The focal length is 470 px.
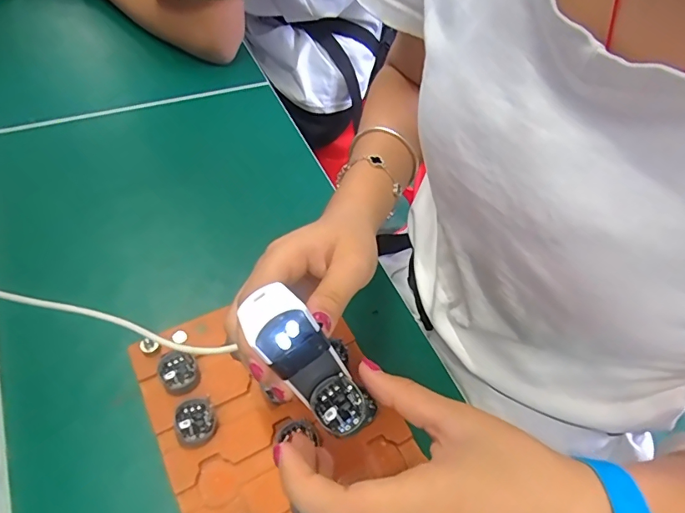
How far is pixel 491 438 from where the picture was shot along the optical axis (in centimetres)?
20.5

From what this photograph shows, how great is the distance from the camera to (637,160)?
17.4 cm

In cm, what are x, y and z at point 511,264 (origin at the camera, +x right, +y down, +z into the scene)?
(8.9, 0.4, 24.2)

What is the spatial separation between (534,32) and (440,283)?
17.8cm

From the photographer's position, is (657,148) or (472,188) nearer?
(657,148)

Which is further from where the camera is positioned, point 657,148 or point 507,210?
point 507,210

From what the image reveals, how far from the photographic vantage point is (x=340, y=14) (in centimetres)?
69.4

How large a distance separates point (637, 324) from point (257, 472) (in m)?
0.234

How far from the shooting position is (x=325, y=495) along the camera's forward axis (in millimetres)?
174

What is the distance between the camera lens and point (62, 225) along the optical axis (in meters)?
0.422

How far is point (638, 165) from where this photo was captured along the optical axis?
0.174 metres

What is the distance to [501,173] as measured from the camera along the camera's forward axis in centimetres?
22.2

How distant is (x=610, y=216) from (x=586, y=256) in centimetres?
2.0

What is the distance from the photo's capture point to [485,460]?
0.636ft

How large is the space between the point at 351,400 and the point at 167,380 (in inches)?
5.84

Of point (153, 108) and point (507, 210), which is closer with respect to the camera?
point (507, 210)

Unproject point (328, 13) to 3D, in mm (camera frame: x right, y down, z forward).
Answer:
(-20, -347, 665)

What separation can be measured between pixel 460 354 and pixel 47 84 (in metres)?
0.536

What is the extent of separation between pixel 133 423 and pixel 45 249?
17.6 cm

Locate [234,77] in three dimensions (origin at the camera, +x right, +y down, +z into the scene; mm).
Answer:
(-126, -209, 550)

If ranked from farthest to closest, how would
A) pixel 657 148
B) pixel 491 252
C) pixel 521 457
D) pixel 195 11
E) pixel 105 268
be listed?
1. pixel 195 11
2. pixel 105 268
3. pixel 491 252
4. pixel 521 457
5. pixel 657 148

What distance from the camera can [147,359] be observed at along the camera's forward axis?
0.331m

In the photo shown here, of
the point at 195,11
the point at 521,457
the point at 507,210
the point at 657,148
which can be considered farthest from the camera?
the point at 195,11
